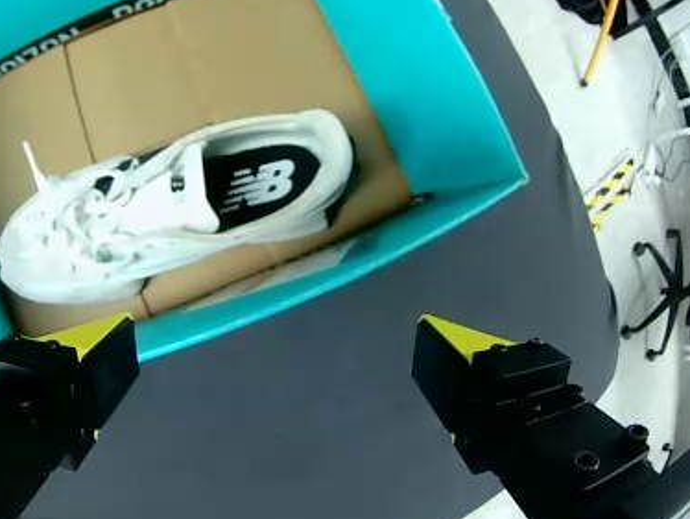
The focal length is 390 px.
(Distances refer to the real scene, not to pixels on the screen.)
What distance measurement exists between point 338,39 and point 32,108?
0.31 m

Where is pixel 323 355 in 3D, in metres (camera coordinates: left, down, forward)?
(0.017, 0.087, 0.348)

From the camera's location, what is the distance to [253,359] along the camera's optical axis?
1.088 feet

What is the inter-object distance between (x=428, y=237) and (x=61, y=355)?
168 millimetres

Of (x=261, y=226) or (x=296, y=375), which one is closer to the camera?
(x=261, y=226)

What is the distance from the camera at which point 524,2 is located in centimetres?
135.5

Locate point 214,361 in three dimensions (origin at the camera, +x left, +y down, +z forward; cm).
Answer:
(10.9, 9.2, 32.3)

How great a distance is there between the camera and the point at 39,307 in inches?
10.57

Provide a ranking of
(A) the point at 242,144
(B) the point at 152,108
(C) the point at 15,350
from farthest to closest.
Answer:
1. (B) the point at 152,108
2. (A) the point at 242,144
3. (C) the point at 15,350

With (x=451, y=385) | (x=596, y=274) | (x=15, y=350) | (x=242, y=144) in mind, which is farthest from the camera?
(x=596, y=274)

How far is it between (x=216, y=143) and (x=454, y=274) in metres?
0.26

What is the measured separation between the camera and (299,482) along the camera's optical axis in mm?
349

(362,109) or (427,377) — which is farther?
(362,109)

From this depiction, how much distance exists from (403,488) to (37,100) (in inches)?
21.51

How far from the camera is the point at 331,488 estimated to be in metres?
0.36

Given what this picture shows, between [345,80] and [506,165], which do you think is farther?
[345,80]

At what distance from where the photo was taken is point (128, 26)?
278 mm

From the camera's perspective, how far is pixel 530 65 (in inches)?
53.22

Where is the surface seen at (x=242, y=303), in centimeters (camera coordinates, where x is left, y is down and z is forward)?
(5.4, 2.5, 20.5)

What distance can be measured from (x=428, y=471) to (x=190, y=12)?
53.9 cm

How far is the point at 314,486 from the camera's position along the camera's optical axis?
1.160 feet

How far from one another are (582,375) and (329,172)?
0.46 m

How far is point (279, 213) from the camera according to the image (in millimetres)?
236
